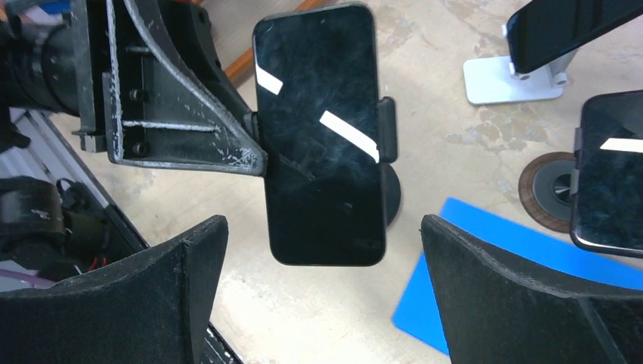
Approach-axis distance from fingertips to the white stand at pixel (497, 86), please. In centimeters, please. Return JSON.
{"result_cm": 27.4}

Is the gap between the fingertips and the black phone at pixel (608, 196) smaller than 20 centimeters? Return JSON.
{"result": false}

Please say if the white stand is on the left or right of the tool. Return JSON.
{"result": "right"}

